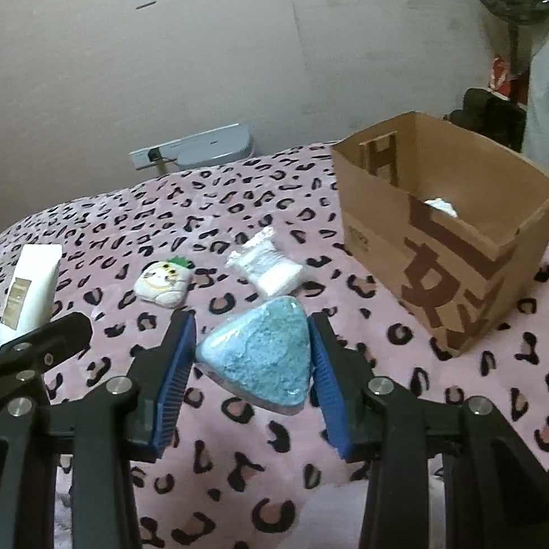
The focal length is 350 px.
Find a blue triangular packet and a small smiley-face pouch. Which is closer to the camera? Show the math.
Blue triangular packet: pixel (259, 360), depth ≈ 9.7 cm
Small smiley-face pouch: pixel (167, 282), depth ≈ 45.5 cm
Comparison: 9.7 < 45.5
Closer: blue triangular packet
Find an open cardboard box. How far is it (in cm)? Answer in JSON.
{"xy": [451, 229], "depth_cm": 24.4}
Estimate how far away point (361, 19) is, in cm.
109.9
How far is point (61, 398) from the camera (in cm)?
35.7
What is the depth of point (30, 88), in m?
1.26
